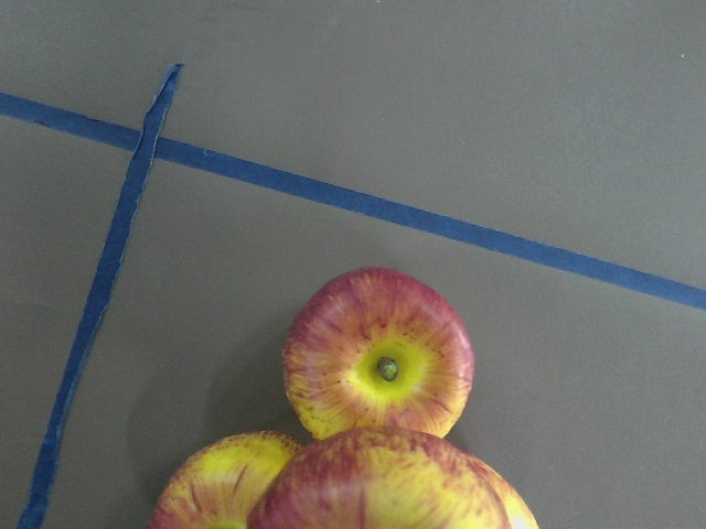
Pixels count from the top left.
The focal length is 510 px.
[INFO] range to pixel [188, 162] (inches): 9.2
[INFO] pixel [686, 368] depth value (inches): 9.8
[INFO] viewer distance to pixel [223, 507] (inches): 6.7
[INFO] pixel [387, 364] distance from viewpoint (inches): 7.7
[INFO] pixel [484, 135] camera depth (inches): 9.7
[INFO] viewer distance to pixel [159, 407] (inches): 8.8
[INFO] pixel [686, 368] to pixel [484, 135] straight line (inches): 5.9
